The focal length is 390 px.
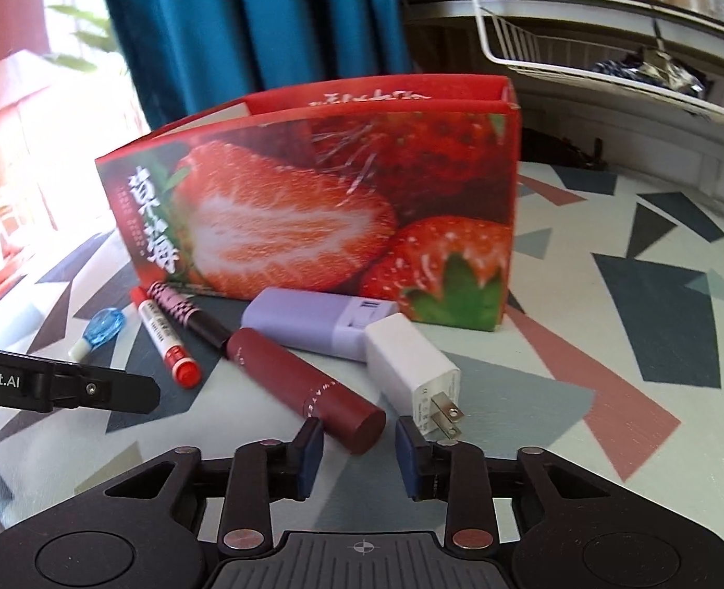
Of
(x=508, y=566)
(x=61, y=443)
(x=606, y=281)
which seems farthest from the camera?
(x=606, y=281)

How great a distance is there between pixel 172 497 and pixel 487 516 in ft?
0.20

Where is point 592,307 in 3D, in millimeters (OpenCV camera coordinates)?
(151, 5, 224)

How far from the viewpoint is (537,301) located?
23.6 cm

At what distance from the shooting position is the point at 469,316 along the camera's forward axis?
0.22m

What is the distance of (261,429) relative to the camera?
181 mm

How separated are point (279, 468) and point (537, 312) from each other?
196 millimetres

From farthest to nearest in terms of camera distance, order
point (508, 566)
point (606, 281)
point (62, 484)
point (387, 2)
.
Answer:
point (387, 2)
point (606, 281)
point (62, 484)
point (508, 566)

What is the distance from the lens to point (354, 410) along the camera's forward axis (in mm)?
149

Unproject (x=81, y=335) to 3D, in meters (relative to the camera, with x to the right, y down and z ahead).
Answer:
(-0.244, 0.029, 0.274)

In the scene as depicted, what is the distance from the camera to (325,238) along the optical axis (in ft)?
0.72

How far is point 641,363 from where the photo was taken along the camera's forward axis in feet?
0.58

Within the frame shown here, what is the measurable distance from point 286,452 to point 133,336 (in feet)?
0.75

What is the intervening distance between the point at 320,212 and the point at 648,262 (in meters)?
0.27

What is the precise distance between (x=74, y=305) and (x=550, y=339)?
416 millimetres

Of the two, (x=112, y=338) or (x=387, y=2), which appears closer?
(x=112, y=338)

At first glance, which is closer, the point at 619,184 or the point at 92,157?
the point at 619,184

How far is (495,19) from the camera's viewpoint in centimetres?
37.7

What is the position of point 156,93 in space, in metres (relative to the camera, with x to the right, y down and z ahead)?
(-0.352, -0.358, 0.543)

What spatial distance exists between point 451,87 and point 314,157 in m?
0.22

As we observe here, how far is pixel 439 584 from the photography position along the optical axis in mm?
43

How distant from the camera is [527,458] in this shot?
79 mm

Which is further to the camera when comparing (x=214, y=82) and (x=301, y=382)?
(x=214, y=82)
